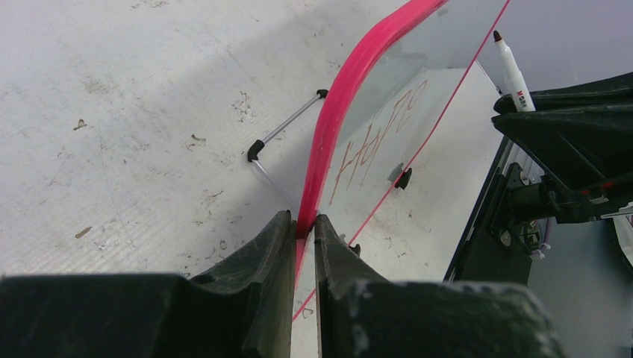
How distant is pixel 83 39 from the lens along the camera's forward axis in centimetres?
29.2

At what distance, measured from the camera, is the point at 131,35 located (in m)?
0.32

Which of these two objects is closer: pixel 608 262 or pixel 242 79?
pixel 242 79

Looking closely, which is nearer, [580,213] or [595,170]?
[595,170]

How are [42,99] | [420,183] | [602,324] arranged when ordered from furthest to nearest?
[602,324]
[420,183]
[42,99]

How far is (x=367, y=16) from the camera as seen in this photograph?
0.52 metres

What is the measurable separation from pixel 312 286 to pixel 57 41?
330 mm

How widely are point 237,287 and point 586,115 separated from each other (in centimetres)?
24.7

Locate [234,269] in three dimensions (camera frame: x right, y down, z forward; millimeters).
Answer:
(-20, 22, 81)

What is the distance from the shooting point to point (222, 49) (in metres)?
0.36

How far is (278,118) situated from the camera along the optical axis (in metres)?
0.38

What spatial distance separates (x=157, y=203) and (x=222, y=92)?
0.14m

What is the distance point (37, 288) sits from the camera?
1.31 inches

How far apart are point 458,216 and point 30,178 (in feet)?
1.71

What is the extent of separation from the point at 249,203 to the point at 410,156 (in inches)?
10.48

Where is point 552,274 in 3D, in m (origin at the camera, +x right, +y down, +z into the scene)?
(0.457, 0.176, 0.612)

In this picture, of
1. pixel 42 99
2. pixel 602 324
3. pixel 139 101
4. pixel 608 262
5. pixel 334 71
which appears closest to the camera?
pixel 42 99

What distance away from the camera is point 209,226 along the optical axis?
0.31 metres

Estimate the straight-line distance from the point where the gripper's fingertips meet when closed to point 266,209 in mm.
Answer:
197

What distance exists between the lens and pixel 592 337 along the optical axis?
2.065 ft

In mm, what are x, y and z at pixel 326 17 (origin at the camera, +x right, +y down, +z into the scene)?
(17, -242, 470)

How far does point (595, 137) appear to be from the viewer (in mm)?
210

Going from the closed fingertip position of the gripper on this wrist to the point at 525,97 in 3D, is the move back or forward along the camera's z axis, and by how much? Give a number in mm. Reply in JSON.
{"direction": "forward", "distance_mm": 69}

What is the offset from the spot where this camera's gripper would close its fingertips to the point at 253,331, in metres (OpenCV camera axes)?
(-0.007, 0.012, -0.086)

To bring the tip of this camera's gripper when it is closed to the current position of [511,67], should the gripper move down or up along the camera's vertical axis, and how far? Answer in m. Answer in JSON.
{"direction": "up", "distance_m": 0.091}

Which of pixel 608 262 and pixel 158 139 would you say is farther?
pixel 608 262

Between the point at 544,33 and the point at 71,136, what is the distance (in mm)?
815
